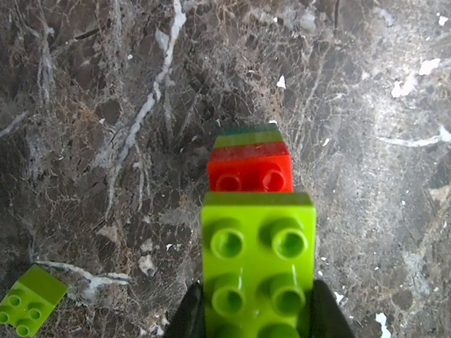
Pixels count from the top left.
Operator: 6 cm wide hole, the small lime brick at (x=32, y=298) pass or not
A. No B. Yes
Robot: B
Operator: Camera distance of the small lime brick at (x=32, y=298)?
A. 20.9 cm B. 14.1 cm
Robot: A
